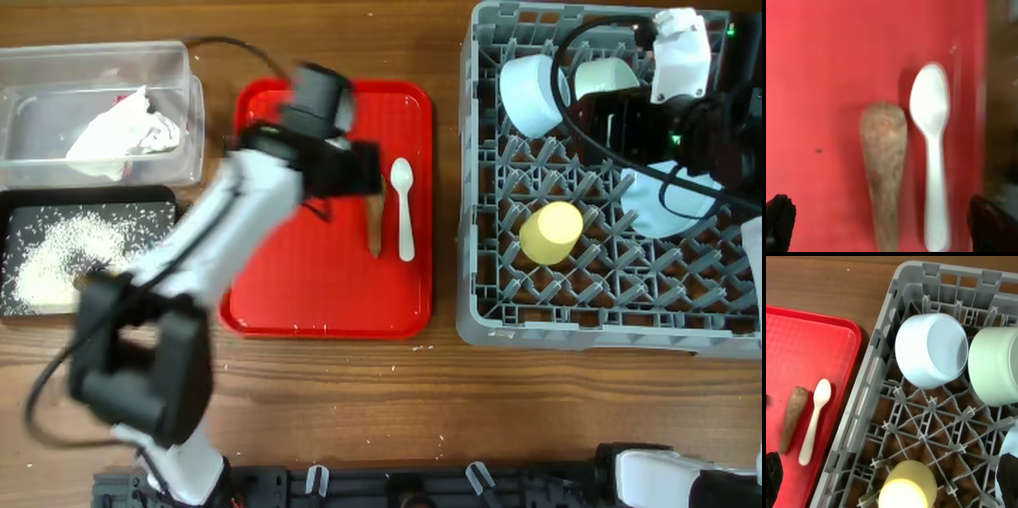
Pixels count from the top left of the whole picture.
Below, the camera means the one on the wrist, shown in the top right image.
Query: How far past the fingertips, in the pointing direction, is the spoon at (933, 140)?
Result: 9.1 centimetres
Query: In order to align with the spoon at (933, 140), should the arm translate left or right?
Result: right
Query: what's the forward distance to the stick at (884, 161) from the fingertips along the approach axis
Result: 6.3 centimetres
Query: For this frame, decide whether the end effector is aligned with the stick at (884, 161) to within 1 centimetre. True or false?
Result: false
